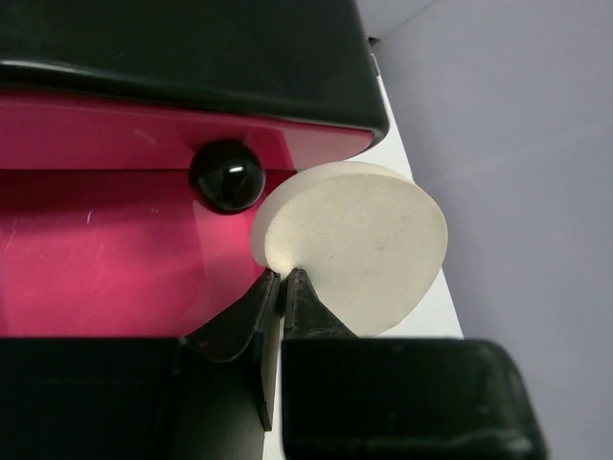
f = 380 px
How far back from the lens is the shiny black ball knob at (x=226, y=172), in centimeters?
14.3cm.

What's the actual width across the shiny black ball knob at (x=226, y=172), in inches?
My estimate is 1.1in.

